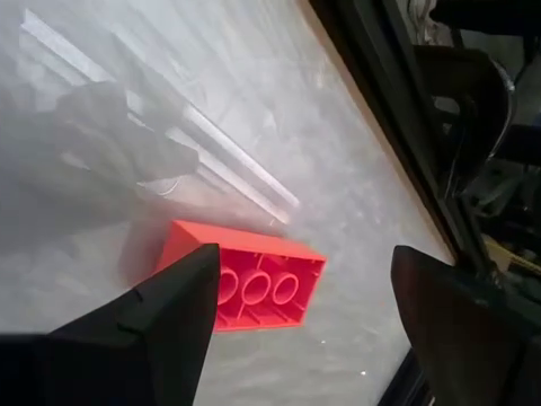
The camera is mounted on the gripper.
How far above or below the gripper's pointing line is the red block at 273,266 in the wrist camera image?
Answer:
That's 20 mm down, gripper frame.
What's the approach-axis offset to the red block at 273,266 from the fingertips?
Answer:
Around 33 mm to go.
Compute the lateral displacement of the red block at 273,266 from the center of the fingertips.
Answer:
10 mm to the left, more or less.
